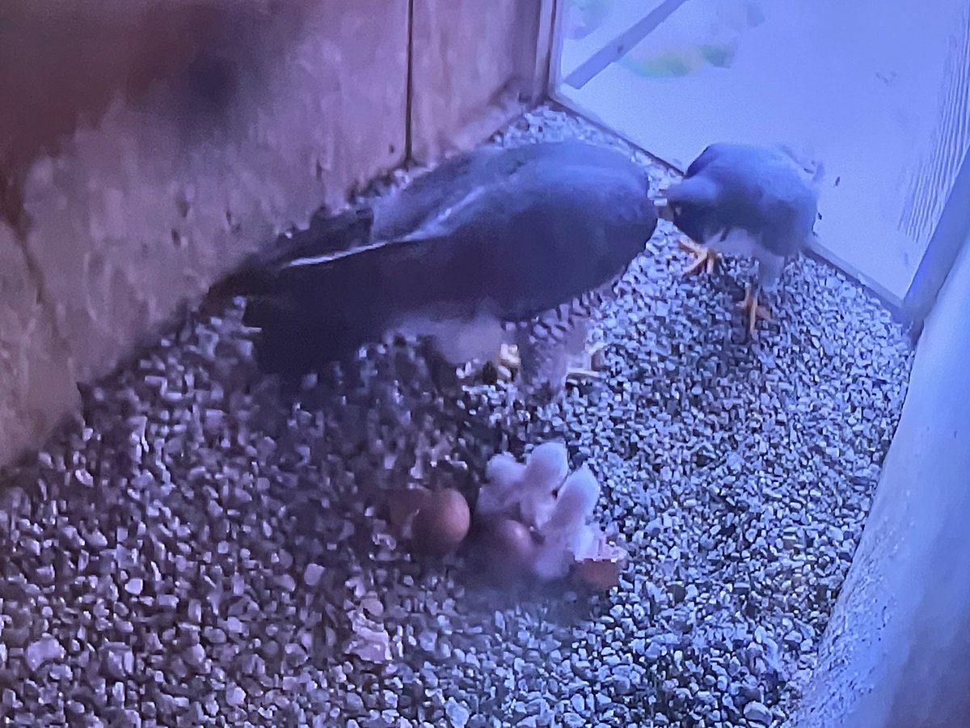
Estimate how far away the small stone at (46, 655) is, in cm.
90.4
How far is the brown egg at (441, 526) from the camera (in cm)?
91.9
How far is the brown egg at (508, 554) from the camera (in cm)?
92.1
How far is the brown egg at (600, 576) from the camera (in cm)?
93.4
